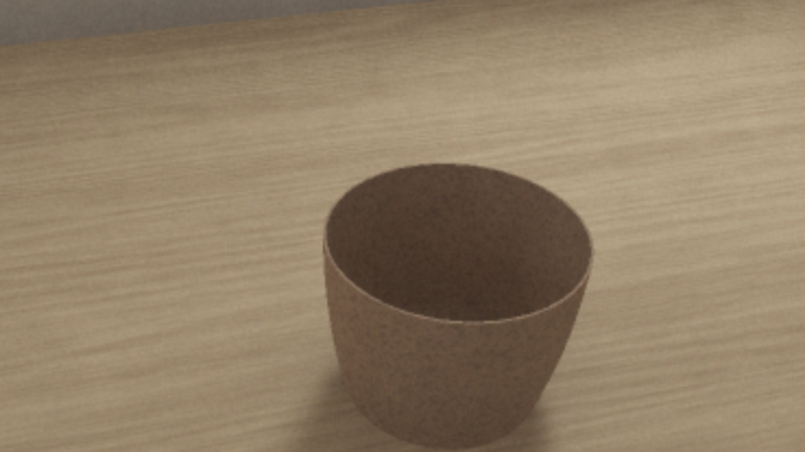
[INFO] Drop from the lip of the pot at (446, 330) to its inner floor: 4.6 inches
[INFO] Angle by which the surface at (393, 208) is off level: 87°
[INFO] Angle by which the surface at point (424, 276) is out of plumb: 10°
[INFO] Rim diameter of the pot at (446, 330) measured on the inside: 6.3 inches
